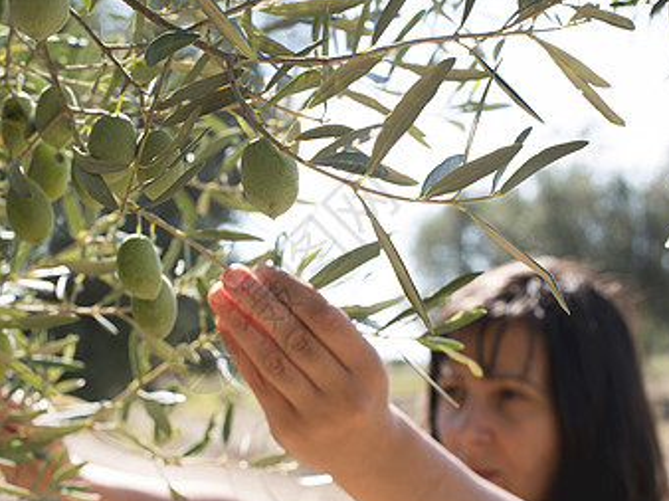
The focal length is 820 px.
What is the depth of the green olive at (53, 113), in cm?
35.3
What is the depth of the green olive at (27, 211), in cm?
35.6
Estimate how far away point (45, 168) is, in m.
0.376
